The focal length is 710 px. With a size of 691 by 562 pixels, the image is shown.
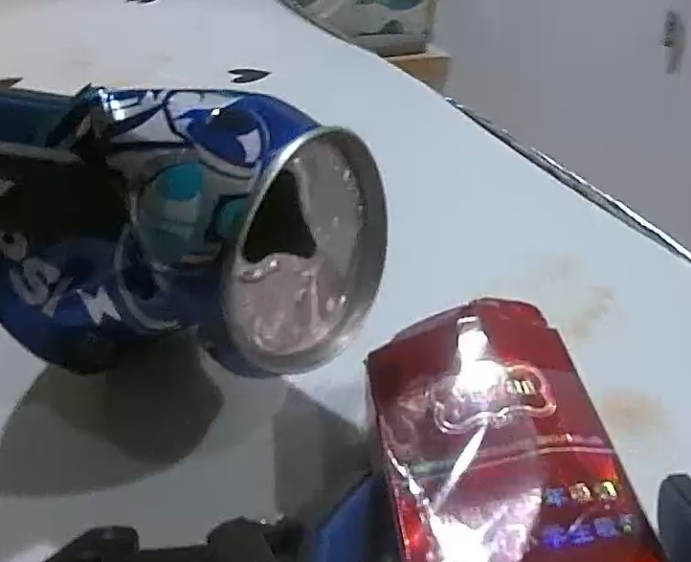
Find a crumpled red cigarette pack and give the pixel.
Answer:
[511,474]

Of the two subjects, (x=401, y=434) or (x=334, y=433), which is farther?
(x=334, y=433)

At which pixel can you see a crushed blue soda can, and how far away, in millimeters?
(176, 235), 135 millimeters

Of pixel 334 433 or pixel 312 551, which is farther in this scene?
pixel 334 433

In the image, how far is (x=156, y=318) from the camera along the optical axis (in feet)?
0.504

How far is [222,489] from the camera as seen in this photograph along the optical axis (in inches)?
6.99

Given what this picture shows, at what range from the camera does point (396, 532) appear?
12.3cm

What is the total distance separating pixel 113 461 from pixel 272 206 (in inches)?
3.56

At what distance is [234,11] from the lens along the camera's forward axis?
1.877 ft

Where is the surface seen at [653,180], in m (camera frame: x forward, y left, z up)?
(0.903, -0.415, 0.142)

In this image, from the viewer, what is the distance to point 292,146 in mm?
138

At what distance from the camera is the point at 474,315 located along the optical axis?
0.156 metres

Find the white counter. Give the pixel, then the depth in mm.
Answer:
(33, 416), 197 mm

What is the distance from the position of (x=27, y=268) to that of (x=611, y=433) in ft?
0.538

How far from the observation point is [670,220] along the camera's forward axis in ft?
2.918

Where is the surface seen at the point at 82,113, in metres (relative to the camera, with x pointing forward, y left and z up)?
(0.142, 0.057, 0.035)

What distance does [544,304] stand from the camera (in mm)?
244

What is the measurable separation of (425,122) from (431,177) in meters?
0.069

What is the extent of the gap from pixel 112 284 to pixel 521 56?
106.2 centimetres

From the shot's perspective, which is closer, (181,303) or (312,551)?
(312,551)
